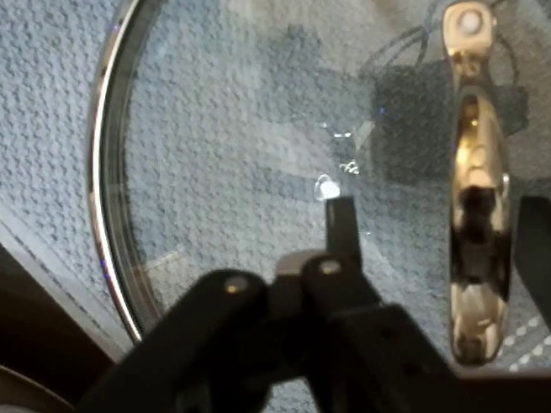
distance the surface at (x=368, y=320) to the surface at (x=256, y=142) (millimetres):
129
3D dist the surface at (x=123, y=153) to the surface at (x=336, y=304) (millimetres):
139
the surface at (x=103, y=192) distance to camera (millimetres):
225
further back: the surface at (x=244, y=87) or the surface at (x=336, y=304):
surface at (x=244, y=87)
